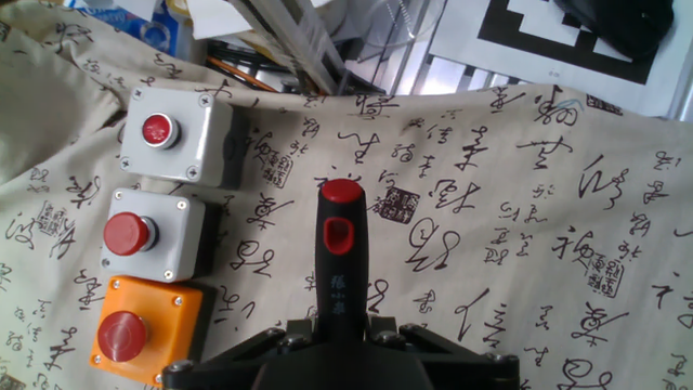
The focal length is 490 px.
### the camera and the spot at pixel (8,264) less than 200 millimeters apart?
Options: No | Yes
No

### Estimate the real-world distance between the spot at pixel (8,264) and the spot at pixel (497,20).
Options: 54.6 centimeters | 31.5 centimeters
54.6 centimeters

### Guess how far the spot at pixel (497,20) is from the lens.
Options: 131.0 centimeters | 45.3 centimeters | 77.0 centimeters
45.3 centimeters

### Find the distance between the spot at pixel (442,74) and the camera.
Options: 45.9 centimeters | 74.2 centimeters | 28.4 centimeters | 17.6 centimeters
45.9 centimeters

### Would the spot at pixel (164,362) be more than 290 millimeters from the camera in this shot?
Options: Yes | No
Yes

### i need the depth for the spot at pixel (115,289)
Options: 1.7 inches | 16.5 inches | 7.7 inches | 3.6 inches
16.5 inches

